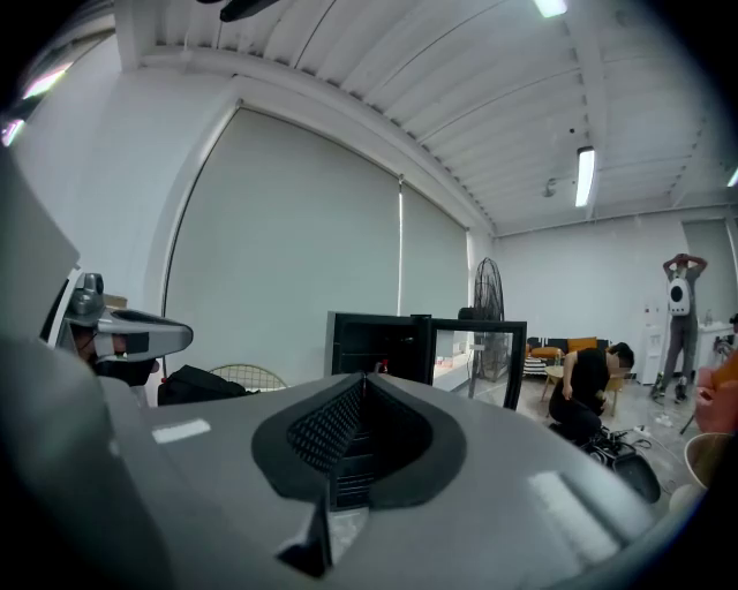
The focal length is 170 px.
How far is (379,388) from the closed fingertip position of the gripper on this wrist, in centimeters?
2.3

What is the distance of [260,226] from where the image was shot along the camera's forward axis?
3.310 feet

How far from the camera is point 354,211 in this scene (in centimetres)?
145.7

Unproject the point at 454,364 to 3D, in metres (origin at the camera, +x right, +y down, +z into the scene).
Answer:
(0.375, 0.316, 0.633)

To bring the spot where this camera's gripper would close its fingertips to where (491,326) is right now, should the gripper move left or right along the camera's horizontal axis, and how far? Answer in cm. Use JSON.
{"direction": "right", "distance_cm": 49.2}

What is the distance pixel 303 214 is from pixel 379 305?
0.97 m

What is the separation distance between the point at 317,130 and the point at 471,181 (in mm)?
2227

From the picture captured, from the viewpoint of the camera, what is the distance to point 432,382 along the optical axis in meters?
0.65

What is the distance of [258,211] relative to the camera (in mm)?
1006

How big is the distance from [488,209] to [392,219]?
2.39 meters

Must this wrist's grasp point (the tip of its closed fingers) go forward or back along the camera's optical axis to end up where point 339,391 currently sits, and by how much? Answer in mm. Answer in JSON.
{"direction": "back", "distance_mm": 20}

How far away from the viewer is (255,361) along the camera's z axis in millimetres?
935

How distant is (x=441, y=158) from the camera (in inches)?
72.18

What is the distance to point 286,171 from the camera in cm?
112.0

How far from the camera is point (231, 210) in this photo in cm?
90.1

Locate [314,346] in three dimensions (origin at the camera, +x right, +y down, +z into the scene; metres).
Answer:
(-0.348, 0.410, 1.163)

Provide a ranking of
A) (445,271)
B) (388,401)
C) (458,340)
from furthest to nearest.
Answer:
(445,271)
(458,340)
(388,401)

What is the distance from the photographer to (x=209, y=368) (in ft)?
2.52

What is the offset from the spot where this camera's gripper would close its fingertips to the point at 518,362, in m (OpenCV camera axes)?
(0.585, 0.225, 0.387)

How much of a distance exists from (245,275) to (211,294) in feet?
0.76

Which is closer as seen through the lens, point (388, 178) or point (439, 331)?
point (439, 331)

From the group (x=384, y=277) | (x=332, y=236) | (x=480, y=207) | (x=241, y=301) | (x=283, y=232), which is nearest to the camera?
(x=241, y=301)

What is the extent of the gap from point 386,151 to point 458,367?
2028mm

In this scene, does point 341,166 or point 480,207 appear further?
point 480,207

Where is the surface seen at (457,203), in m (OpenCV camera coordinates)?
(1.445, -1.312, 2.341)

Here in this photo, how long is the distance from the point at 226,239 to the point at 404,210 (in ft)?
5.66

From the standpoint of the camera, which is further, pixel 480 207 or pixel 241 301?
pixel 480 207
